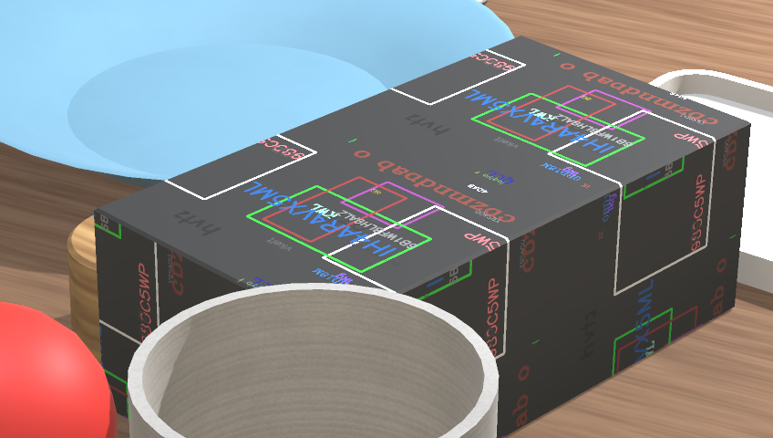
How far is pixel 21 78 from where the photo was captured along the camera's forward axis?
79.9 centimetres

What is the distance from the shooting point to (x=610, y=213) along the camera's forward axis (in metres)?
0.624

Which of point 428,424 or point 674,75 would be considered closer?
point 428,424

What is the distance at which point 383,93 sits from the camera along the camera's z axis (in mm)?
672

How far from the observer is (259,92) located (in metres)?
0.808

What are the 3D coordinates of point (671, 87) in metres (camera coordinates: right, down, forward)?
(0.097, -0.045, 0.808)

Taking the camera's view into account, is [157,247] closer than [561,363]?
Yes

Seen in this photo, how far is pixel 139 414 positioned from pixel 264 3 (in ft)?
1.301

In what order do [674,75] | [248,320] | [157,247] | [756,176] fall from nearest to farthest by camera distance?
[248,320]
[157,247]
[756,176]
[674,75]

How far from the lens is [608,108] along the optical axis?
2.183 ft

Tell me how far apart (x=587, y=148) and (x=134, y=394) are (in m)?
0.197

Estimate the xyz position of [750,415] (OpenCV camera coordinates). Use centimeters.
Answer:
(9.8, 5.3, 63.5)

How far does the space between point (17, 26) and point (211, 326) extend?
12.83 inches

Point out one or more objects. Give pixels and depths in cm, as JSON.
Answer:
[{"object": "box", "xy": [461, 219], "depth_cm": 60.4}]

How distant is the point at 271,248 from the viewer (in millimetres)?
589

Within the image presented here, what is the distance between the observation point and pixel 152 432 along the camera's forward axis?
47.5 cm

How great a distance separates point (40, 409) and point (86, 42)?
30.8cm

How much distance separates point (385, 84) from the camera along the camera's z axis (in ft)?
2.672
